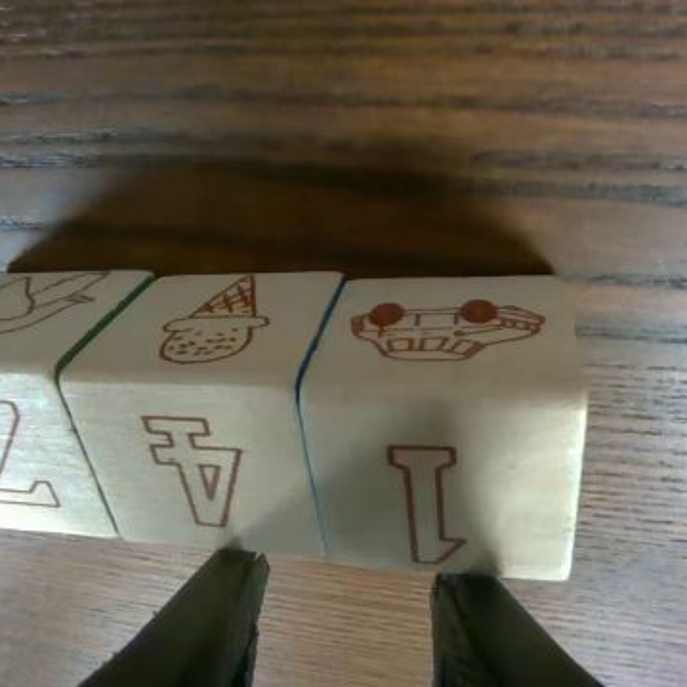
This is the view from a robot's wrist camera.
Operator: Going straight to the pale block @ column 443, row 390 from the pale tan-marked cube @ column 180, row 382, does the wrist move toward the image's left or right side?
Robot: Right
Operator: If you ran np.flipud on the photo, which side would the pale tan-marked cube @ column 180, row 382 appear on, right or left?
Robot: Left
